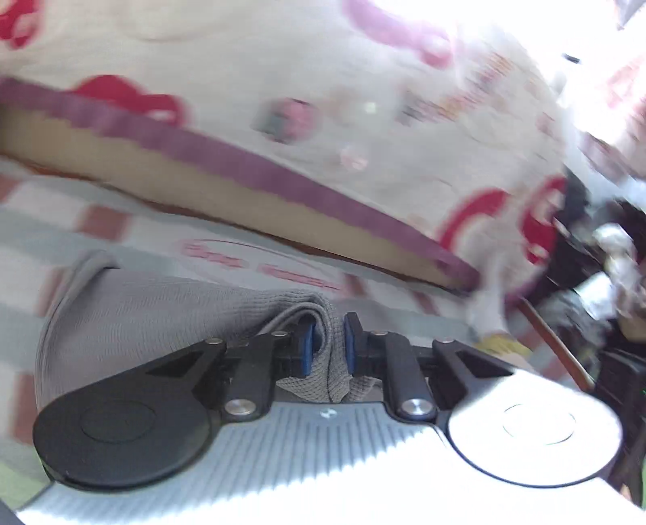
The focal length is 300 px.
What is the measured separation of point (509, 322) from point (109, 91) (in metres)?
1.051

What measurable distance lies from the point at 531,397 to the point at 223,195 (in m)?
0.454

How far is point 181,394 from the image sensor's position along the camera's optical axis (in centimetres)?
6.0

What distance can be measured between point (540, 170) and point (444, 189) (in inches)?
11.38

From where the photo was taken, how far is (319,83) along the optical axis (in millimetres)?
366

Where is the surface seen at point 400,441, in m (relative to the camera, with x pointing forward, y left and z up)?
(0.051, -0.015, -0.038)

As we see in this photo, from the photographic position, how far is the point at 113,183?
36.8cm

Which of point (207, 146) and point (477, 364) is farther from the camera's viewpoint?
point (207, 146)

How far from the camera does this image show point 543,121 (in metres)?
0.482

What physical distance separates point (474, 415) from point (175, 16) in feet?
1.445

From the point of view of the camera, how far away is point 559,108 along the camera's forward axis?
483 millimetres

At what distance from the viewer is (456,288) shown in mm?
775

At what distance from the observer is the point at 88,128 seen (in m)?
0.299

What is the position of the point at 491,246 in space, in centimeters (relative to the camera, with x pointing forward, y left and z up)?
(67.7, -41.7, 1.6)

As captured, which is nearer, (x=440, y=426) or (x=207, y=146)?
(x=440, y=426)

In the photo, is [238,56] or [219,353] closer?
[219,353]

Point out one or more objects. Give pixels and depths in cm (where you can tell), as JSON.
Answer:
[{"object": "checked cloth", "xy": [105, 222], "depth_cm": 32.0}, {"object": "grey garment", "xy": [133, 319]}]

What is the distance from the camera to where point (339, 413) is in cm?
6.1
